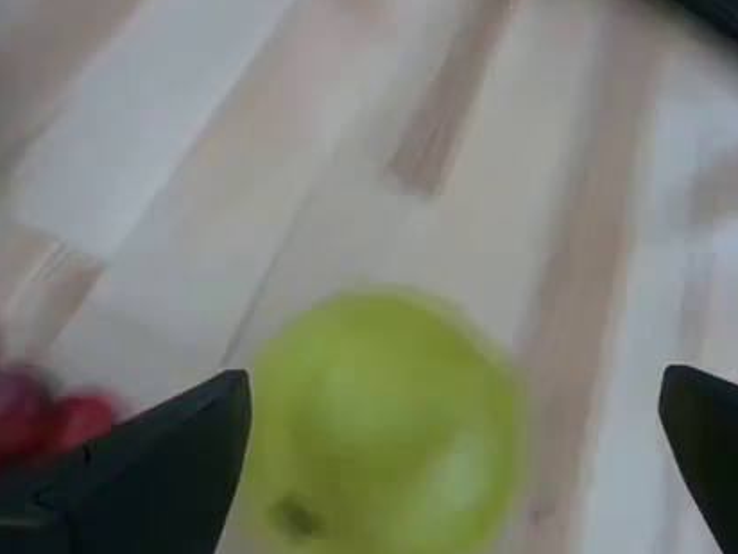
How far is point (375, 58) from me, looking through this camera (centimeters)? 25.4 centimeters
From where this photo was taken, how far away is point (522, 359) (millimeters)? 218 millimeters
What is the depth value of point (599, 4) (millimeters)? 328 millimeters
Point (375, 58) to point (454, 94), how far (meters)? 0.038 meters
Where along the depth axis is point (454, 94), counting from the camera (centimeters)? 26.1 centimeters
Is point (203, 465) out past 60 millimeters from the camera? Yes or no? yes
